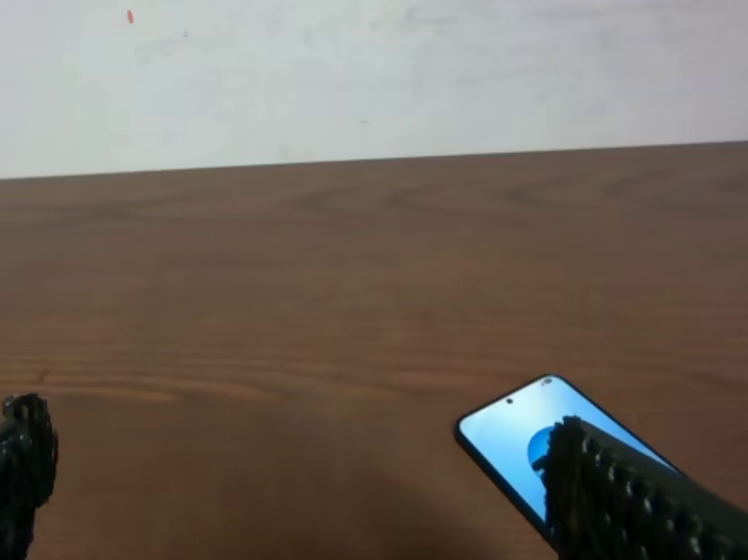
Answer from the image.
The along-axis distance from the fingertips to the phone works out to 6 inches.
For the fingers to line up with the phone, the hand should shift 4 inches to the right.
